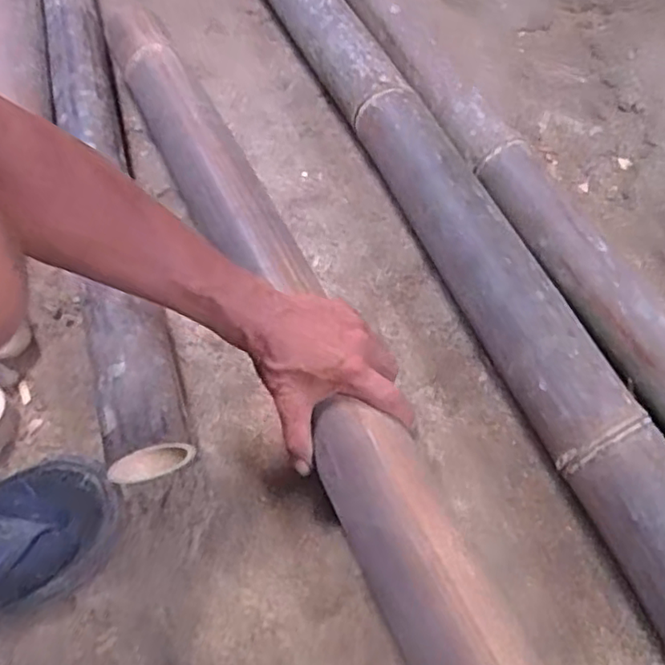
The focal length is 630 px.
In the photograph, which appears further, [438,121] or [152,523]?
[438,121]

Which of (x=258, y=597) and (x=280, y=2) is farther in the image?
(x=280, y=2)

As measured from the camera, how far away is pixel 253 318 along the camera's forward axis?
0.506 m

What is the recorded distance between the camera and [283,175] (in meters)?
0.775

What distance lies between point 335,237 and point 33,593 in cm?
43.0

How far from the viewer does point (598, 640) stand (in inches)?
19.68

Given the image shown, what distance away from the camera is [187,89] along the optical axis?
73.2 centimetres

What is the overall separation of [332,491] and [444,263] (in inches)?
9.74

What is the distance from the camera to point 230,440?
0.622 m

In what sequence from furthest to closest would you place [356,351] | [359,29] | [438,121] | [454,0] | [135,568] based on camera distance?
1. [454,0]
2. [359,29]
3. [438,121]
4. [135,568]
5. [356,351]

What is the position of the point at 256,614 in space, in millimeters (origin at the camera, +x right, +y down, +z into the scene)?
(-59, 228, 551)

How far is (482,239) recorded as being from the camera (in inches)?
23.17

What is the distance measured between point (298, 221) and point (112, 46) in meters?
0.351

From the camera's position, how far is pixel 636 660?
490mm

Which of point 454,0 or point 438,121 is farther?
point 454,0

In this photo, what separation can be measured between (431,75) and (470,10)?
10.17 inches

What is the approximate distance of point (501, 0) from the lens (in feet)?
3.131

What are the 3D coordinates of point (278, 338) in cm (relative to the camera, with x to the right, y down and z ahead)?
(-4.1, 0.3, 51.5)

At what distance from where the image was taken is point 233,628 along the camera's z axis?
0.548m

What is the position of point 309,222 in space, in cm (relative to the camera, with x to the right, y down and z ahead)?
(-2.5, -12.9, 73.3)

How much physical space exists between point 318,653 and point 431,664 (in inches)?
4.70

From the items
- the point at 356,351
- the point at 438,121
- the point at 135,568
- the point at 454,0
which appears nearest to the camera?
the point at 356,351

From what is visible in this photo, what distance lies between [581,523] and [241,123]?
2.038 feet
